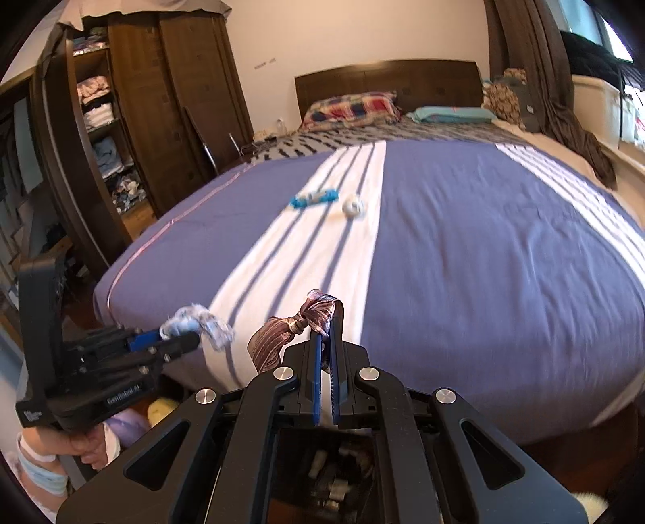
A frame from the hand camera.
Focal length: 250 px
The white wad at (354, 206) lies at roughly 0.390 m from the camera.
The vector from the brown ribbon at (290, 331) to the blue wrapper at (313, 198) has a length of 0.395 m.
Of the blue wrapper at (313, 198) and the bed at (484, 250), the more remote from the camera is the blue wrapper.
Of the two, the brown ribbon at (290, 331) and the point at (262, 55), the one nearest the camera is the brown ribbon at (290, 331).
